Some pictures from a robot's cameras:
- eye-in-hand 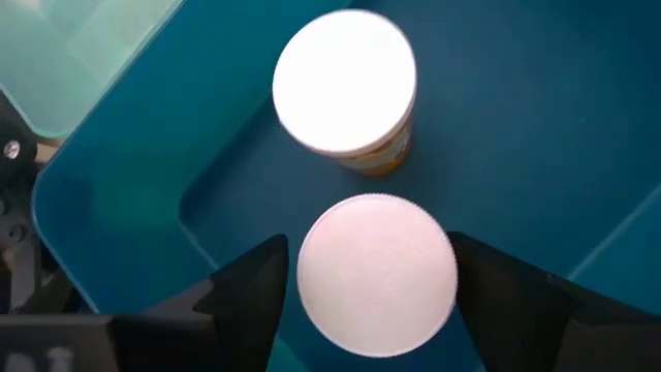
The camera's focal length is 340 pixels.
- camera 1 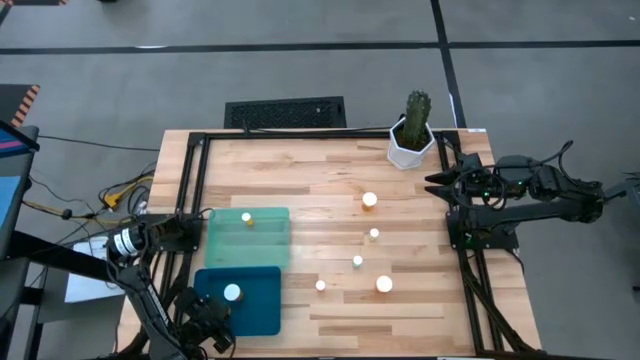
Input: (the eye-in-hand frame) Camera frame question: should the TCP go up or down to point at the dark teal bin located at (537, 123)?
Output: up
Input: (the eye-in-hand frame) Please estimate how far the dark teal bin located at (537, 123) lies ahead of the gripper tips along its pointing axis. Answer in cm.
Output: 6.0 cm
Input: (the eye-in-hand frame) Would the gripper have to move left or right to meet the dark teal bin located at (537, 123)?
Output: right
